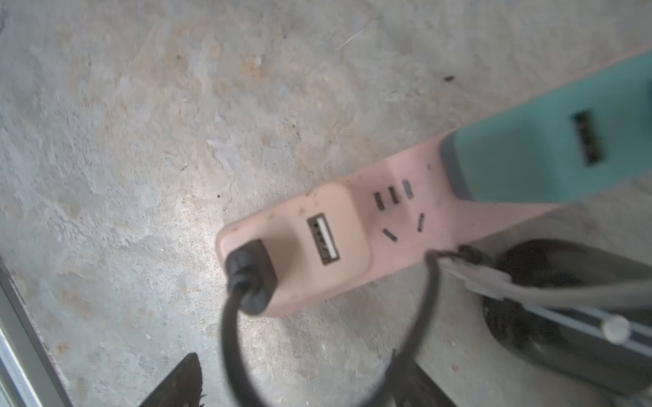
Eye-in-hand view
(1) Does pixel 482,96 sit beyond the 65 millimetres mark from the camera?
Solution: Yes
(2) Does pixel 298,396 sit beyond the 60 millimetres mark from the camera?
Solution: Yes
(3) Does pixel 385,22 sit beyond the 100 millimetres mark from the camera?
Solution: Yes
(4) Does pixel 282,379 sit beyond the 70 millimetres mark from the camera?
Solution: Yes
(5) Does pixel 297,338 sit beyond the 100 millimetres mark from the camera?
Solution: Yes
